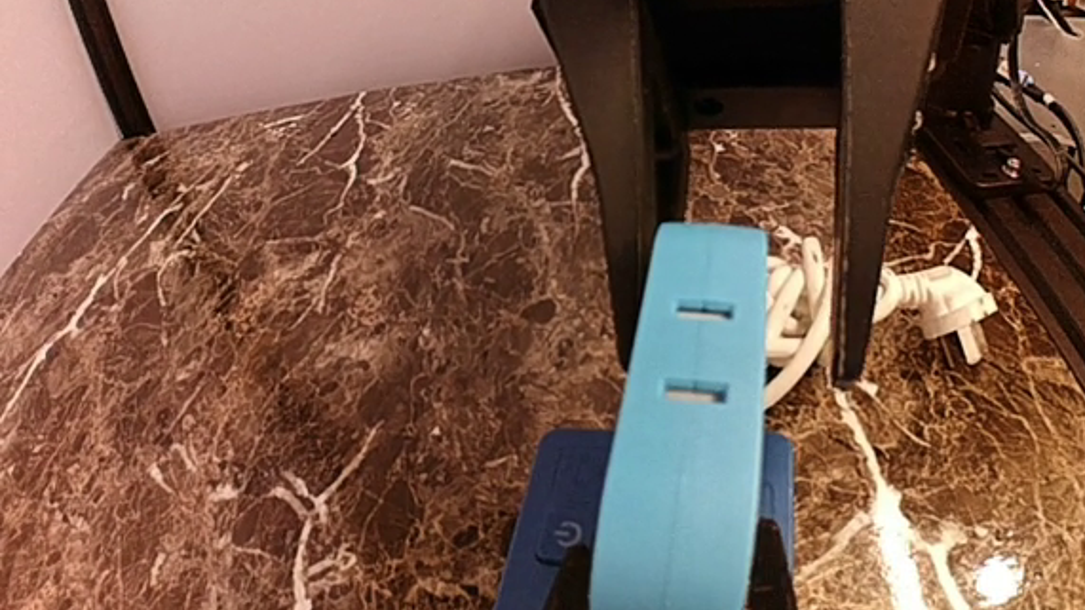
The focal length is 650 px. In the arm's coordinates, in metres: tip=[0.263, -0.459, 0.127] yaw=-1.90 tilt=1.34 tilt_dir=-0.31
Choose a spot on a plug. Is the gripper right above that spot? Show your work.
Plug: at (949, 306)
Where the gripper would land: (608, 571)
Error right in the picture: about 0.134 m
Error up in the picture: about 0.130 m
Picture right, in the arm's axes = (cos(yaw), sin(yaw)) = (cos(-1.90), sin(-1.90)) = (-0.323, -0.946)
Picture up, in the arm's axes = (-sin(yaw), cos(yaw)) = (0.946, -0.323)
Move = error right * picture right + error up * picture up = 0.134 * (-0.323, -0.946) + 0.130 * (0.946, -0.323) = (0.080, -0.169) m
Target = tip + move = (0.263, -0.459) + (0.080, -0.169) = (0.343, -0.628) m
Length of the move = sqrt(0.080^2 + (-0.169)^2) = 0.187 m
Lined up (within 0.02 m)? 0.187 >= 0.02, so no
